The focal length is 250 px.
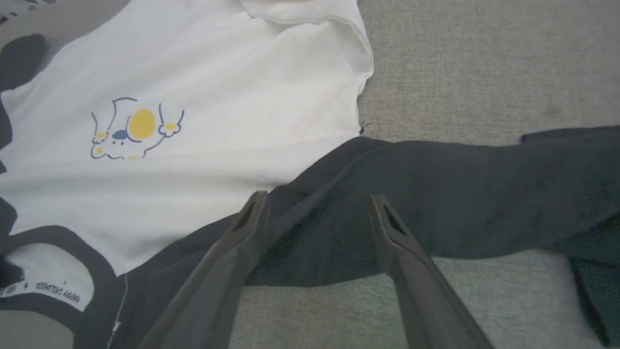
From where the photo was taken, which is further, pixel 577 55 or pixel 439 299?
pixel 577 55

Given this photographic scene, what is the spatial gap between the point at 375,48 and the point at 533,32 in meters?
0.10

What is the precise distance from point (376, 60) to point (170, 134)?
0.507ft

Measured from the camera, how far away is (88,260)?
6.35 inches

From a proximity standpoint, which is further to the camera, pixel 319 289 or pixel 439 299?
pixel 319 289

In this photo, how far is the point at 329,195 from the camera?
0.14 metres

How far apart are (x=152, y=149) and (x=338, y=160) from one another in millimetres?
135

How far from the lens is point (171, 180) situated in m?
0.16

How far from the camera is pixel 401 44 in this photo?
6.66 inches

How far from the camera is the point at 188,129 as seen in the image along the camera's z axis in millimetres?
178

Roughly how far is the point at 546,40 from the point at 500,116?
0.07 m

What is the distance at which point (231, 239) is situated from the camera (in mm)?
81

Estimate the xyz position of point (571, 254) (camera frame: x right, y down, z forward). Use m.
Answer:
(0.126, 0.039, 0.115)

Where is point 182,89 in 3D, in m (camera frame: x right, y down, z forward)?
(-0.099, -0.066, 0.191)

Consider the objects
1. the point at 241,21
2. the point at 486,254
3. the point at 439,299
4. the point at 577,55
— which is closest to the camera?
the point at 439,299

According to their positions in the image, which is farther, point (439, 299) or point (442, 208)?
point (442, 208)

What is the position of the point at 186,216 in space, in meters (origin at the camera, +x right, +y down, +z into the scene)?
(-0.078, 0.027, 0.157)

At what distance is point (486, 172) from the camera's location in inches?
5.02

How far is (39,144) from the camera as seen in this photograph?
0.20 metres

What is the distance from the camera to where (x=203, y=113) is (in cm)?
18.0

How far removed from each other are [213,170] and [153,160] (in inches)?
1.90

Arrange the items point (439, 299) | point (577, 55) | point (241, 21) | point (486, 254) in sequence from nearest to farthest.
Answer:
1. point (439, 299)
2. point (486, 254)
3. point (577, 55)
4. point (241, 21)

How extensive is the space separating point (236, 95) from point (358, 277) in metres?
0.14
